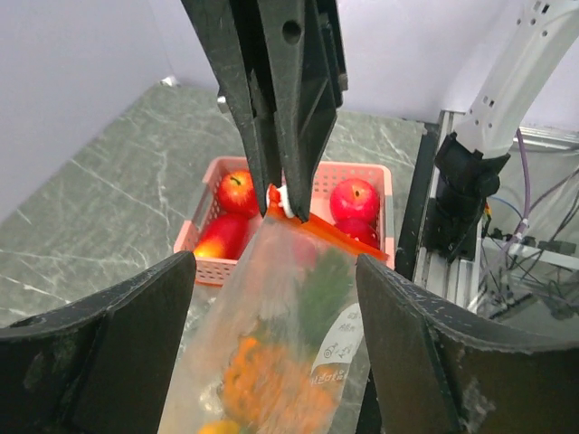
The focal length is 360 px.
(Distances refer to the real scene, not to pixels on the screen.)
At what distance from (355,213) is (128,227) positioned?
1.306 feet

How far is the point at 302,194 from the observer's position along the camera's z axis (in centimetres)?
15.9

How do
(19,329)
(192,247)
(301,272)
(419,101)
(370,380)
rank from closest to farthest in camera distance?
(19,329) < (301,272) < (370,380) < (192,247) < (419,101)

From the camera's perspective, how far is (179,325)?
13.3 cm

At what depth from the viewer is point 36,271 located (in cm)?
58.0

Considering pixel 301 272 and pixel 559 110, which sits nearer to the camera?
pixel 301 272

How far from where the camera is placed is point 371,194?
21.58 inches

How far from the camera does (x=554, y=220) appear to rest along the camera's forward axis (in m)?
0.84

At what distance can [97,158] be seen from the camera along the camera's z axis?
76.1 cm

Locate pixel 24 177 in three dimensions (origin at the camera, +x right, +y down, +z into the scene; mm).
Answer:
(-515, -82, 683)

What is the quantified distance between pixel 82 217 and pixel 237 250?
332 millimetres

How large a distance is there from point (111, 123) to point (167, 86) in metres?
0.19

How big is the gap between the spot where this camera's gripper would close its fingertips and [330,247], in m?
0.05

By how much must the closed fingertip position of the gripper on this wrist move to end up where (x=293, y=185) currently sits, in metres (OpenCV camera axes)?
(0.001, -0.034, 0.007)

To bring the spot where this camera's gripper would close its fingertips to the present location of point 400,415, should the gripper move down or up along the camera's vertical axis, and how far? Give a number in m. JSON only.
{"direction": "down", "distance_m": 0.034}

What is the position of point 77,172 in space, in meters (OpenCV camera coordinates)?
(-0.443, -0.099, 0.736)

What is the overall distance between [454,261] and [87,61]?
0.82 metres

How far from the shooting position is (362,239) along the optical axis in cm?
50.0

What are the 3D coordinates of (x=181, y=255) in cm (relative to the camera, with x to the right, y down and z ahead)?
(-4.2, 1.4, 13.9)

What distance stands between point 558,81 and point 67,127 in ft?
3.23

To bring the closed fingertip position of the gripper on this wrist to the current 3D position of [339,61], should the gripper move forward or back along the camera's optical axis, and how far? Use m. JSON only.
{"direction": "forward", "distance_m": 0.046}

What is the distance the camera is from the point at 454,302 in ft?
1.63

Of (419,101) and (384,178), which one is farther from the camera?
(419,101)

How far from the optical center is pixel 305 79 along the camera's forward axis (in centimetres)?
18.2

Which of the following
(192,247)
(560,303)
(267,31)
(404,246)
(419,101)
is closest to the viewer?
(267,31)

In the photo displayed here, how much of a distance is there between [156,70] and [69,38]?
0.26 metres

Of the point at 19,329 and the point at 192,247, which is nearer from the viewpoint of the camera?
the point at 19,329
